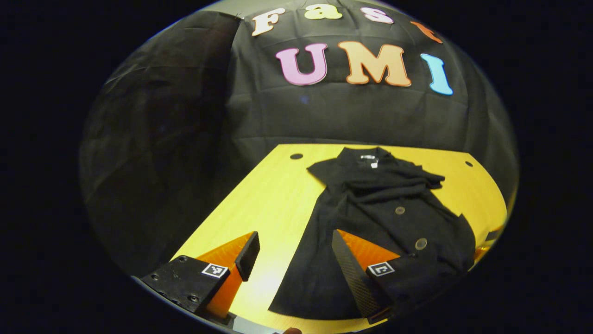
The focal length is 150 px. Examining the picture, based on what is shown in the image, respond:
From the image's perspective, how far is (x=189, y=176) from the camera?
1.793ft

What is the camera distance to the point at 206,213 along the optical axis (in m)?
0.635

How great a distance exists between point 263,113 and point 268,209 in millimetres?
709

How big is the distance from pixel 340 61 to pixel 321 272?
893mm

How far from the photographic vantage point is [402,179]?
28.3 cm

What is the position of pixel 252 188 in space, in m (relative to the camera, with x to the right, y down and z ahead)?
(-0.126, 0.063, 0.401)

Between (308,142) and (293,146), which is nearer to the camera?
(293,146)

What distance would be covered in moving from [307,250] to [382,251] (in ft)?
0.542

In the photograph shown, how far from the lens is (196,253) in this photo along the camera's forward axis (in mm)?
203

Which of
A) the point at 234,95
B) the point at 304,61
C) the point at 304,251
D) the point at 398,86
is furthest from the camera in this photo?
the point at 234,95

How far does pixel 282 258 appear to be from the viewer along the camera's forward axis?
208 millimetres

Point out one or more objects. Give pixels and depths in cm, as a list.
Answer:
- table (278, 195): 36.4 cm
- garment (380, 218): 22.5 cm

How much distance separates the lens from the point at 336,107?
0.682m

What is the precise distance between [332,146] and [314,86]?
0.392 metres

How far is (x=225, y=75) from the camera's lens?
0.683 meters

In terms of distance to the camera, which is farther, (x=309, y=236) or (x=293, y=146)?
(x=293, y=146)

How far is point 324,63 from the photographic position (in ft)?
1.846

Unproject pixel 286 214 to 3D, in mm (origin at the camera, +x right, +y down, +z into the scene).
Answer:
(-22, 113, 303)
